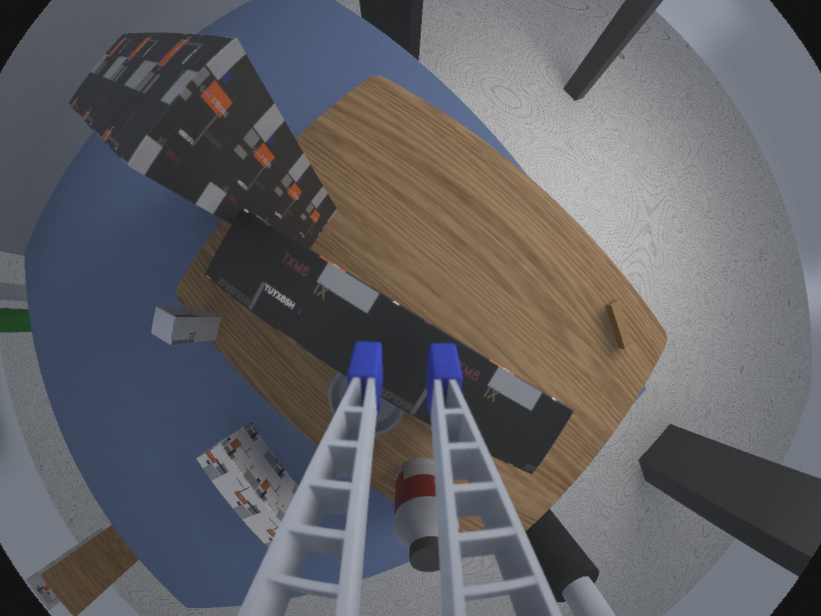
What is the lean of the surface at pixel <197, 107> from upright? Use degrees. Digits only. 0
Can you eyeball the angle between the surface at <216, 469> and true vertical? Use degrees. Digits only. 90
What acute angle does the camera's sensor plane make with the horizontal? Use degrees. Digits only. 2
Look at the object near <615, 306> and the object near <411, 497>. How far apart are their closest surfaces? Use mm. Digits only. 252
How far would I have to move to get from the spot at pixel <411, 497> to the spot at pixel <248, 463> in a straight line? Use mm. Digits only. 164
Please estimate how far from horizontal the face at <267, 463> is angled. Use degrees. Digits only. 90
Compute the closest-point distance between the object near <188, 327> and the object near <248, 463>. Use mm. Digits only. 102
